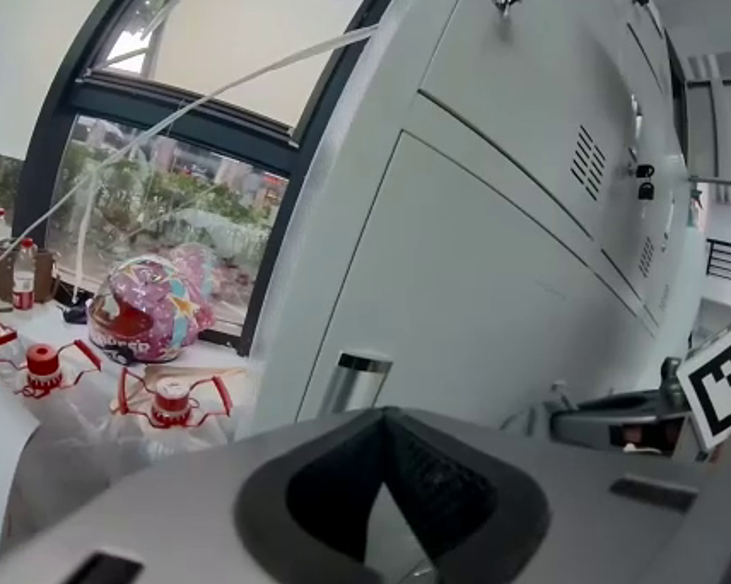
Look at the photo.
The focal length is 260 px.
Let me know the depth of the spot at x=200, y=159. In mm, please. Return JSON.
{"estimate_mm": 724}
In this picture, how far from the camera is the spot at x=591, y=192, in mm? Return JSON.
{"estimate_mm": 215}
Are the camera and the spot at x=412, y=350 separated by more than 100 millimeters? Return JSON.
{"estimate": true}
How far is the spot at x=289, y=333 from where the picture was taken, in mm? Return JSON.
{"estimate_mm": 156}
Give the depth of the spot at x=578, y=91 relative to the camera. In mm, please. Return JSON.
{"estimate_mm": 176}
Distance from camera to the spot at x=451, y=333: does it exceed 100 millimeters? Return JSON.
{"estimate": true}
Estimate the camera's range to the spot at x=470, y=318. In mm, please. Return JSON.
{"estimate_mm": 198}
